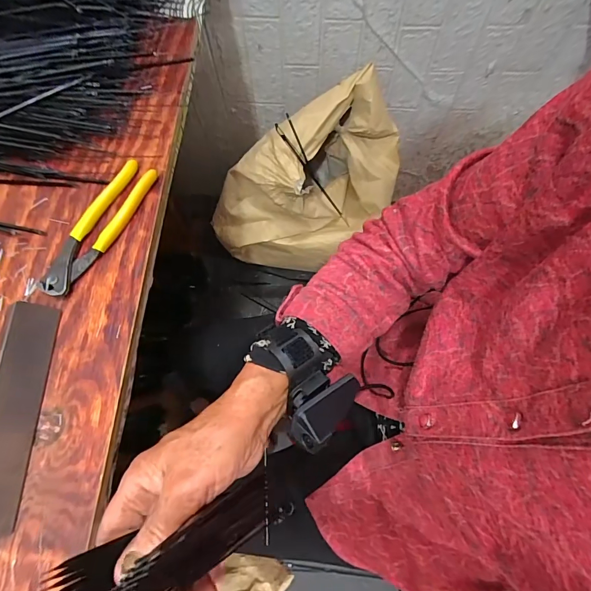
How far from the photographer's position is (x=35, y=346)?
1.135 feet

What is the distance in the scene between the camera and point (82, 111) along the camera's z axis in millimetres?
420

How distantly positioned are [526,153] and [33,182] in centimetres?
46.9

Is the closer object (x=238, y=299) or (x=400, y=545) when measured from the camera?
(x=400, y=545)

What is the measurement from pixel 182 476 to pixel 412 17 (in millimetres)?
866

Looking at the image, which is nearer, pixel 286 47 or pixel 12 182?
pixel 12 182

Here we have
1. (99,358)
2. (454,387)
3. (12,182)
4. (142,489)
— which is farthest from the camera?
(12,182)

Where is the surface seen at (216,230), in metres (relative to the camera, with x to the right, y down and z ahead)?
(-0.199, -0.164, 0.932)

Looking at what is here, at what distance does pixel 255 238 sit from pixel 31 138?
1.649 feet

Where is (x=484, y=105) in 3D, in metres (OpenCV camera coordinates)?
(0.463, -0.466, 0.901)

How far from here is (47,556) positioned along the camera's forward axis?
11.80 inches

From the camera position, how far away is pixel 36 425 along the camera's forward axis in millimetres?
331

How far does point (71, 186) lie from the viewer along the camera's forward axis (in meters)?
0.411

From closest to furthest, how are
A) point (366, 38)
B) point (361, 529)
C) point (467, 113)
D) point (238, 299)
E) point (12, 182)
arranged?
point (12, 182), point (361, 529), point (366, 38), point (467, 113), point (238, 299)

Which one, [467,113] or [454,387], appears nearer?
[454,387]

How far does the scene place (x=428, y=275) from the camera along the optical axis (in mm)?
323

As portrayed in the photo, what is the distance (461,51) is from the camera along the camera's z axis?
0.777 meters

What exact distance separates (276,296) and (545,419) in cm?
99.3

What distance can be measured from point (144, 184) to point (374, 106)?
527mm

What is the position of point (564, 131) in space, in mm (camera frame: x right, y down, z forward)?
(149, -91, 204)

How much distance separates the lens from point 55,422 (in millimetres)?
332

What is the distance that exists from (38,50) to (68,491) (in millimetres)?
467

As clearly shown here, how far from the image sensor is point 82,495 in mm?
314
